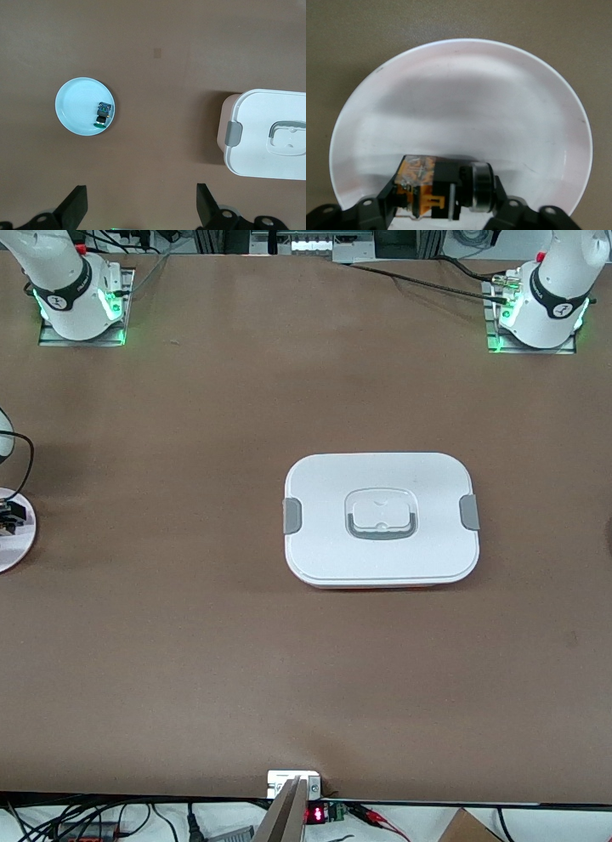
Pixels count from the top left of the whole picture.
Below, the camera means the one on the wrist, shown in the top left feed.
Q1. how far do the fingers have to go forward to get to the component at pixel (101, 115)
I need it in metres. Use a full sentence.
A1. For the fingertips to be even with the component at pixel (101, 115), the arm must advance 0.418 m.

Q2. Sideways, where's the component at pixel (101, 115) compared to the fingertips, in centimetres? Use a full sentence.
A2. In the left-right direction, the component at pixel (101, 115) is displaced from the claw by 15.6 cm to the left.

